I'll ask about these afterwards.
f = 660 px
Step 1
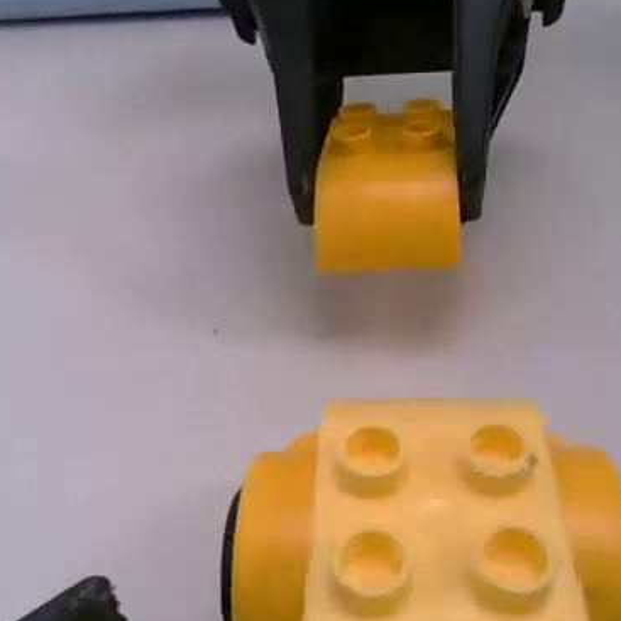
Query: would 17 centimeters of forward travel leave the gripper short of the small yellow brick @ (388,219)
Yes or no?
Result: No.
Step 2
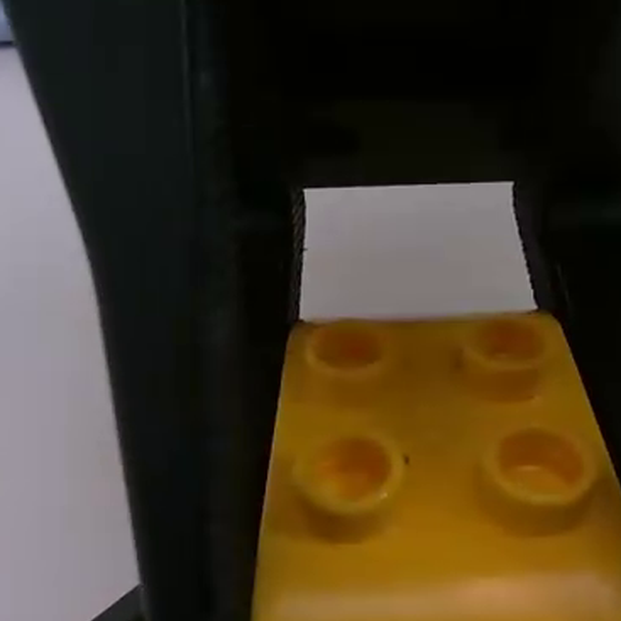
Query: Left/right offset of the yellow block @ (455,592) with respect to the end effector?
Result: Right by 0.6 centimeters.
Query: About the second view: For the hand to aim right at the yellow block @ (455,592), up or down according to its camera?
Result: Up.
